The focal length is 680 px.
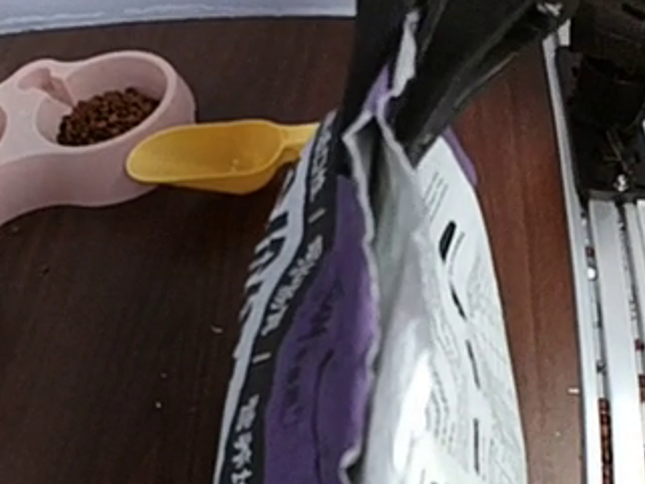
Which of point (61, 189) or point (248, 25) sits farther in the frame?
point (248, 25)

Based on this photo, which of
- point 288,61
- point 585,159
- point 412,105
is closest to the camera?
point 412,105

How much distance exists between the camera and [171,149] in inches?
20.19

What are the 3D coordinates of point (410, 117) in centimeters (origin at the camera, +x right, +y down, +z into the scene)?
(1.8, -2.6, 13.9)

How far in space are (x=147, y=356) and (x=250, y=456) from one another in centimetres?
34.5

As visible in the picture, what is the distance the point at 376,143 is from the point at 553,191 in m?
0.421

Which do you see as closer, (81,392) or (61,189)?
(81,392)

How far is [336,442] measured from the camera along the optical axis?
99 millimetres

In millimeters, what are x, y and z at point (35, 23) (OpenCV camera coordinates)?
(-363, -283, 781)

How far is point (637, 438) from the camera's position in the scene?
15.19 inches

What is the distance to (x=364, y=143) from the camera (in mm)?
135

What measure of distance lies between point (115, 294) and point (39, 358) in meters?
0.075

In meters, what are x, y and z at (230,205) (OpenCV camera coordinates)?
(-0.073, -0.029, 0.535)

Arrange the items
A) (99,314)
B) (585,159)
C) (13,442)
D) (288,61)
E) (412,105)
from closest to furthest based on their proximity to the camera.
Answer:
(412,105) → (13,442) → (99,314) → (585,159) → (288,61)

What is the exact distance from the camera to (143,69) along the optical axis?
0.592 m

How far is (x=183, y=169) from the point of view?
0.504 m

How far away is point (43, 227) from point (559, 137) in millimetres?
448

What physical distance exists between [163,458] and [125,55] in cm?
37.5

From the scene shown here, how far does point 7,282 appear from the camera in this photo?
1.662 feet

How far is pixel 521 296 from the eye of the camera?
461 mm

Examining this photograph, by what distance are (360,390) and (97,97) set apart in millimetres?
572

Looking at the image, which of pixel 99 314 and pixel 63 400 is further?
pixel 99 314

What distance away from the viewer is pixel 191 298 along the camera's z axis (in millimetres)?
481
